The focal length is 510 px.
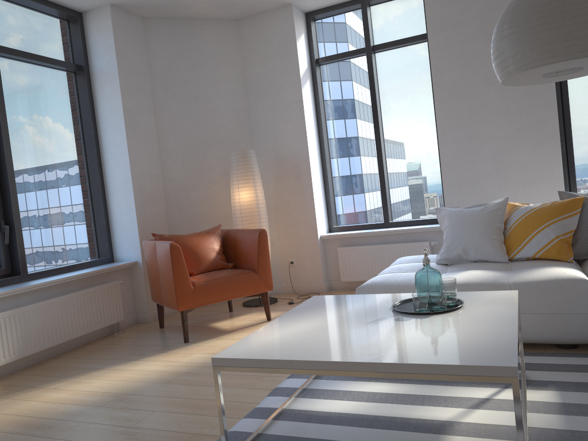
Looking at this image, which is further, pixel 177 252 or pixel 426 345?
pixel 177 252

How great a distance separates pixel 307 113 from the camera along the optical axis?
5.32 metres

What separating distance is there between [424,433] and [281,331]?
0.72 meters

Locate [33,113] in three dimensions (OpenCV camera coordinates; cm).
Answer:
(-226, -93, 440)

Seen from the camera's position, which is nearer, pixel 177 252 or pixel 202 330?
pixel 177 252

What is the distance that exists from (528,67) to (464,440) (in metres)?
1.58

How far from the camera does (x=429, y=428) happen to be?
2.11 metres

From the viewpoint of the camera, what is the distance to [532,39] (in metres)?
2.17

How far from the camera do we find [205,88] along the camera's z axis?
5349mm

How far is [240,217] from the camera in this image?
16.4 feet

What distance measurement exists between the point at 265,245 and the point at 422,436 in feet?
8.17

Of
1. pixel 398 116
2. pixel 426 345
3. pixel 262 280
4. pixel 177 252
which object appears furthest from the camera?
pixel 398 116

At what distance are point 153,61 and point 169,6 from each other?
57 cm

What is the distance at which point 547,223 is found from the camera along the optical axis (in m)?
3.34

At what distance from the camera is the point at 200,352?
3.65 metres

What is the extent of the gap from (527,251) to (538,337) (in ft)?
2.30

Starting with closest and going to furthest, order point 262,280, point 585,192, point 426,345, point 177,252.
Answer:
point 426,345 → point 177,252 → point 262,280 → point 585,192

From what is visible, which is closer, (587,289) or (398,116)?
(587,289)

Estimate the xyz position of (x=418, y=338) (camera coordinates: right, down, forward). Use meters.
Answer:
(0.47, 0.44, 1.91)

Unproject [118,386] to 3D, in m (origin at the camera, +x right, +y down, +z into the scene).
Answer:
(-1.07, 1.02, 3.11)

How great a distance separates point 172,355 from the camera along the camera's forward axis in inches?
144

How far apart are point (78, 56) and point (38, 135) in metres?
0.93

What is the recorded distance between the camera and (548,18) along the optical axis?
6.97ft
